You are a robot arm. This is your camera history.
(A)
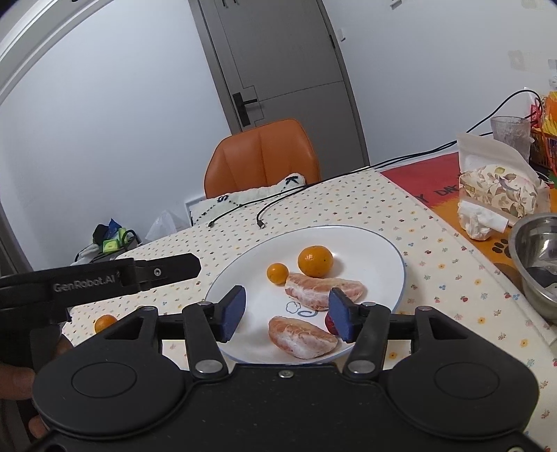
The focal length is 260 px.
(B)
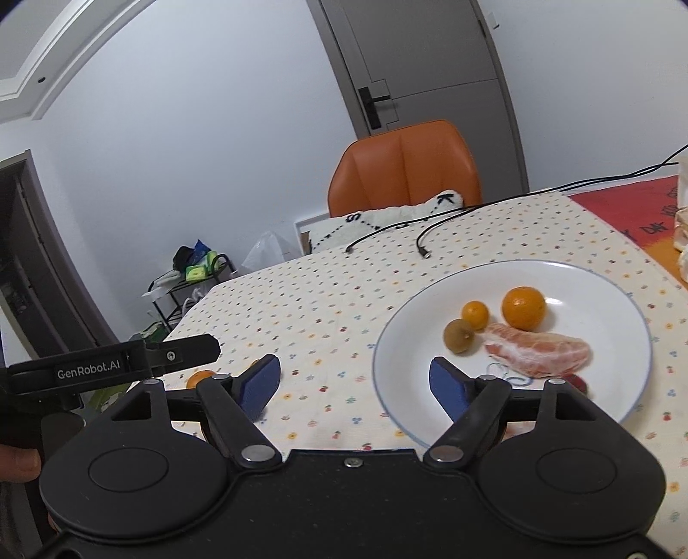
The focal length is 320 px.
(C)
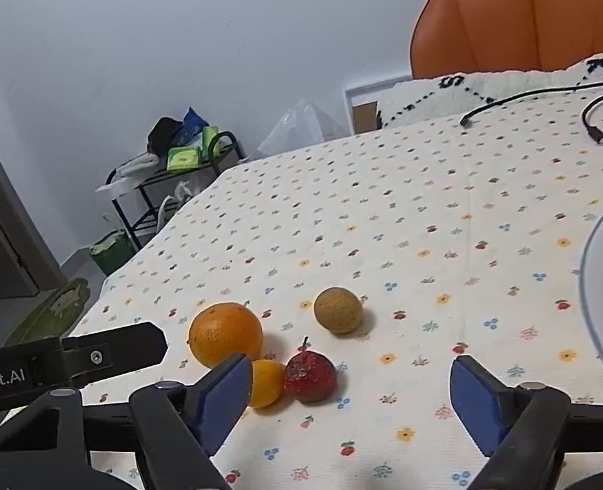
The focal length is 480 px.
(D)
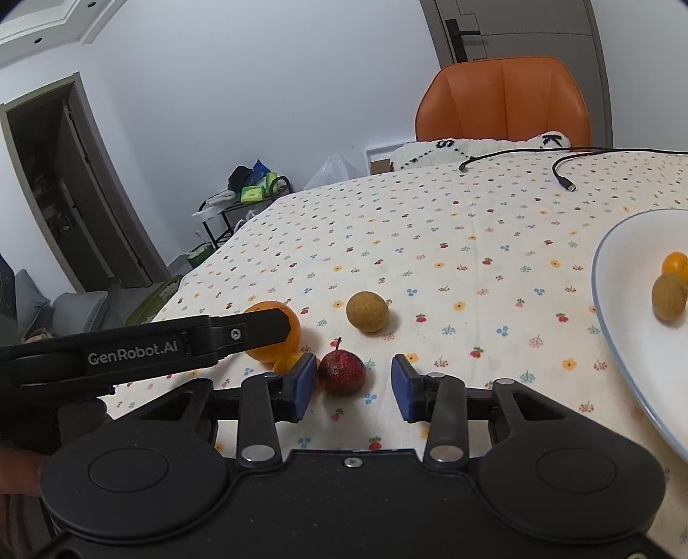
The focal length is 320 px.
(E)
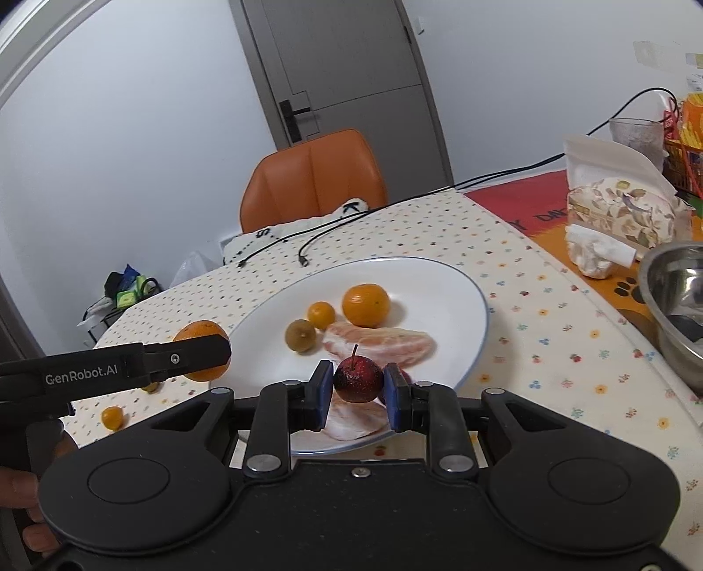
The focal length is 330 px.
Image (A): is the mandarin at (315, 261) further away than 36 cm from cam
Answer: nope
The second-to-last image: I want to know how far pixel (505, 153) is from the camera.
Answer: Close to 41.7 cm.
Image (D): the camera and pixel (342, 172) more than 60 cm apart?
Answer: yep
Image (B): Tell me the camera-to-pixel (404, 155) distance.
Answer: That's 91.3 cm.
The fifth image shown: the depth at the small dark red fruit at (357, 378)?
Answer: The small dark red fruit at (357, 378) sits about 12.7 cm away.
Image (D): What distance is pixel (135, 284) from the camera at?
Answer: Roughly 262.4 cm from the viewpoint.
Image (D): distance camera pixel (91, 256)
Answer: About 257.4 cm from the camera.
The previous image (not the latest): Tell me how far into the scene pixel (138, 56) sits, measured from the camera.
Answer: About 146.3 cm.
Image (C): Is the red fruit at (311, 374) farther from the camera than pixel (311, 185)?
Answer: nope
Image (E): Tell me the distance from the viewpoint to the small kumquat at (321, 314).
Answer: 28.0 cm or so.
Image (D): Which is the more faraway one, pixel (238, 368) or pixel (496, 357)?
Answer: Pixel (238, 368) sits farther back.
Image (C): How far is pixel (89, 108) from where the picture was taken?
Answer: It's about 215.3 cm away.
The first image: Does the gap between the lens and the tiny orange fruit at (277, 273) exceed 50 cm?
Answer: nope
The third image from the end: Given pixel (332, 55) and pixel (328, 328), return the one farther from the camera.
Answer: Pixel (332, 55), by depth.
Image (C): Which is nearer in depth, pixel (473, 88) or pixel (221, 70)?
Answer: Pixel (473, 88) is the nearer one.
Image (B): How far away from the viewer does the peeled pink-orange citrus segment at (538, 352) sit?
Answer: Roughly 19.3 cm.
